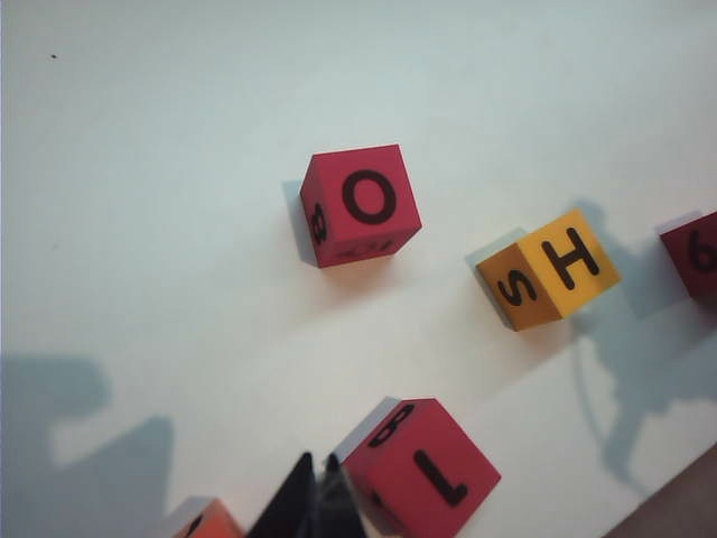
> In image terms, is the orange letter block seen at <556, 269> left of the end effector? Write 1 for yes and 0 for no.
0
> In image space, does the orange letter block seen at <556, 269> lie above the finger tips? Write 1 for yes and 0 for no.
1
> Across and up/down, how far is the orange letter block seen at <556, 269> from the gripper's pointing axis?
right 11.4 cm / down 6.1 cm
